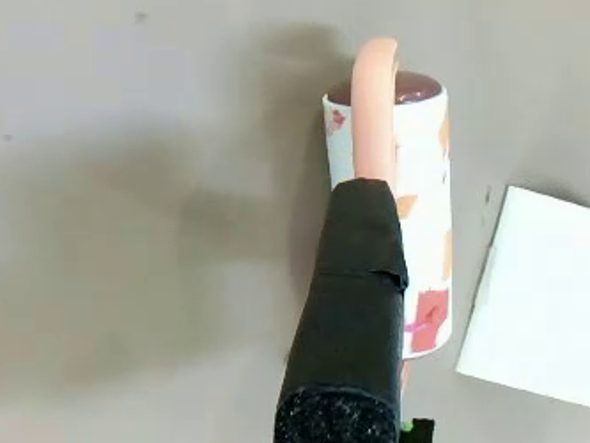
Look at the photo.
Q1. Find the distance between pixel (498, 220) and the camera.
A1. About 31.9 cm

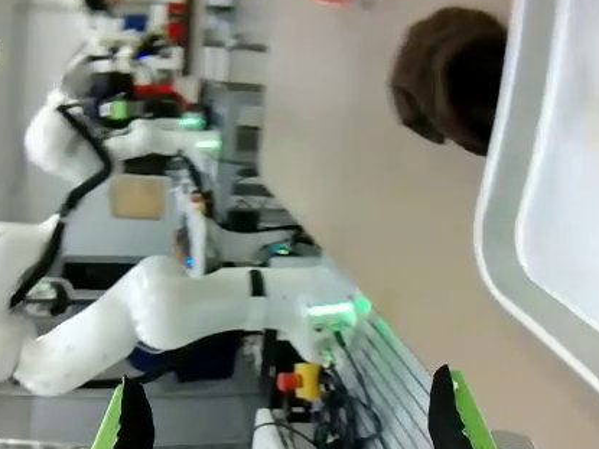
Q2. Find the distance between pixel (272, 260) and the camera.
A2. About 247.8 cm

